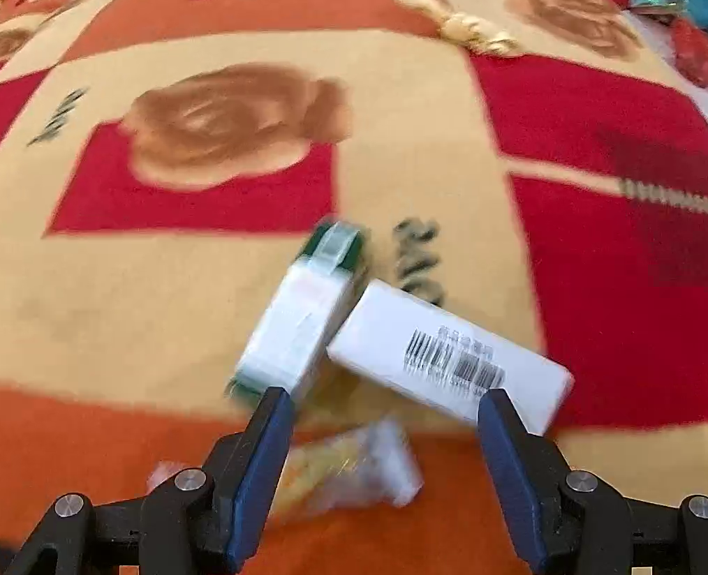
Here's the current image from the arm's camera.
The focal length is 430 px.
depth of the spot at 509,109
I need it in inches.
I'd estimate 9.0 in.
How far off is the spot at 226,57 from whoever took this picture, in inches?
The camera is 9.9 in from the spot at 226,57.
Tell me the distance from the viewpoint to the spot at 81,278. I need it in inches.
Somewhere near 6.9 in.
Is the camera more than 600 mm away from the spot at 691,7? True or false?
true
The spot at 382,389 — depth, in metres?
That's 0.153 m.
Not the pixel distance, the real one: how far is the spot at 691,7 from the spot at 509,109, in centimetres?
Straight line: 205.9 cm.
